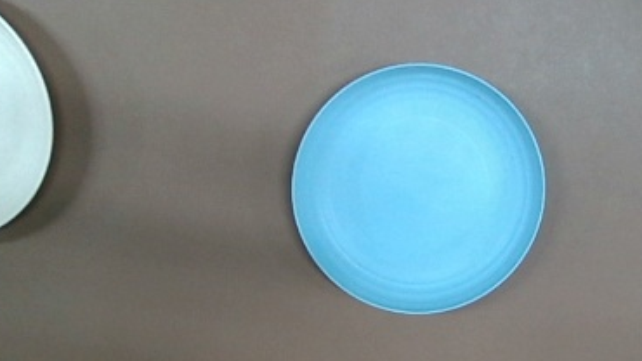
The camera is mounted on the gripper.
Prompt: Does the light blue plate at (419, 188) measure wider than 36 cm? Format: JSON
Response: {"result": false}

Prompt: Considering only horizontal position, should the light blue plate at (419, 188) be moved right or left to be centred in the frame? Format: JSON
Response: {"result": "left"}

